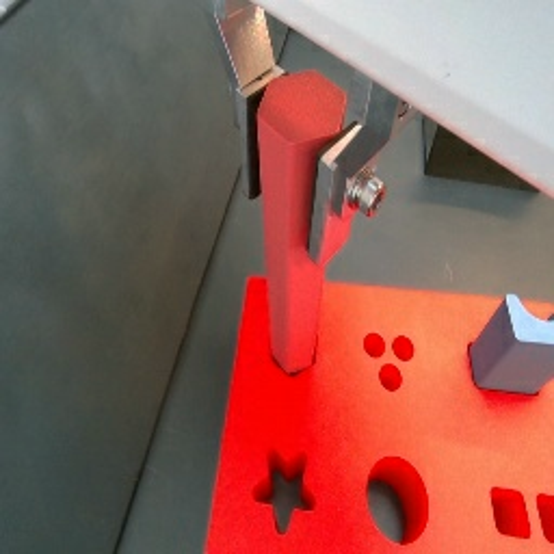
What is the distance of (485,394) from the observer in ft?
0.72

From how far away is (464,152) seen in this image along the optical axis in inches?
13.96

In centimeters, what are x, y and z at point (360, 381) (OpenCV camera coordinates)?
(6.1, 5.2, 23.0)

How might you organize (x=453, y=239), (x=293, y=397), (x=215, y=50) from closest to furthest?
(x=293, y=397) < (x=453, y=239) < (x=215, y=50)

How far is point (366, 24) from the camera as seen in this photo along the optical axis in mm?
71

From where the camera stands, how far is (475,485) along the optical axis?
0.20m

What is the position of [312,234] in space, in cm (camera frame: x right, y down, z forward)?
(1.7, -1.3, 13.6)

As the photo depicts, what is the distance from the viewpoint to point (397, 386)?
9.30 inches

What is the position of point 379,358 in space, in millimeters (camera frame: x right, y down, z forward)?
(76, 41, 236)

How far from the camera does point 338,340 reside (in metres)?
0.24

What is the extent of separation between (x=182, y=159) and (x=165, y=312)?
12.0 centimetres

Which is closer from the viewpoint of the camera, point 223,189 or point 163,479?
point 163,479

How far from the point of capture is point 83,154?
0.27 m

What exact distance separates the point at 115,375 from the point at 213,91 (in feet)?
0.84

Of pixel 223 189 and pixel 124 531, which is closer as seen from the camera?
pixel 124 531

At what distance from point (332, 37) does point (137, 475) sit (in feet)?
0.86

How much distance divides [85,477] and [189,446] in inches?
2.86

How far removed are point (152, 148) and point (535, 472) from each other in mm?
342

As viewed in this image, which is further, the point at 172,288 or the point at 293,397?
the point at 172,288

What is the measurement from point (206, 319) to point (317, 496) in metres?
0.16

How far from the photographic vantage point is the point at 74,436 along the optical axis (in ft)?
0.75

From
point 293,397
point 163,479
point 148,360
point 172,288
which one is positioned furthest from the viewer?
point 172,288

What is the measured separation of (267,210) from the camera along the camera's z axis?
0.482ft
